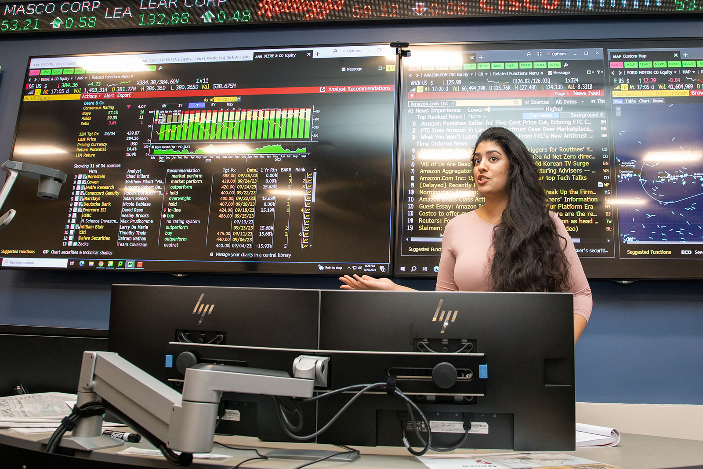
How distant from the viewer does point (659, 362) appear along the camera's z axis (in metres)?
1.99

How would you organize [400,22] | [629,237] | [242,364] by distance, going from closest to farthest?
[242,364]
[629,237]
[400,22]

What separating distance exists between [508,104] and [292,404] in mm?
1850

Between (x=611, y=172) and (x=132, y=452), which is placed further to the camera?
(x=611, y=172)

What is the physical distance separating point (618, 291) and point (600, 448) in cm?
129

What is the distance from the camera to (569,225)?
2025mm

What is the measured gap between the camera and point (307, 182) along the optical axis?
2.21m

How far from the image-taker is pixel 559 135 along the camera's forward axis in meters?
2.12

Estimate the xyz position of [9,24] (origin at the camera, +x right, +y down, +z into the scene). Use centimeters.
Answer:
(-202, -124, 270)

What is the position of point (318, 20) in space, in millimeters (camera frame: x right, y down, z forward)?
(-179, -1155, 2473)

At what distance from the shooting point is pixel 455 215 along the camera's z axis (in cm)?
210

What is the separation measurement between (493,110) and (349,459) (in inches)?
71.5

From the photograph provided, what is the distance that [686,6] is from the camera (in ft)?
7.38

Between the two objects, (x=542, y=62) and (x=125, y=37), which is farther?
(x=125, y=37)

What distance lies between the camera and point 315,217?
217 centimetres

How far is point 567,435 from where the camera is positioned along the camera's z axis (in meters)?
0.82

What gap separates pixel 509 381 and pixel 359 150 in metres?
1.55

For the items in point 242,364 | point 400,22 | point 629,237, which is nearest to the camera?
point 242,364

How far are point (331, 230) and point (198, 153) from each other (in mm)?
800

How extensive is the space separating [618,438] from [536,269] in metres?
0.57

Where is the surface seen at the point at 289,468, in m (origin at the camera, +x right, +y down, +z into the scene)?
(-0.10, 0.39, 0.76)

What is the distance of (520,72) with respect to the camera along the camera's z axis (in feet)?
7.23
